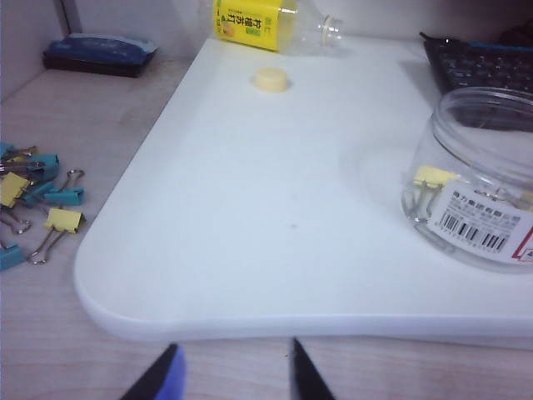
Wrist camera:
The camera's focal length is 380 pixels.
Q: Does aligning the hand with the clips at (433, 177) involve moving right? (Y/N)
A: Y
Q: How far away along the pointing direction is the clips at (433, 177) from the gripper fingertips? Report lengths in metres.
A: 0.127 m from the fingertips.
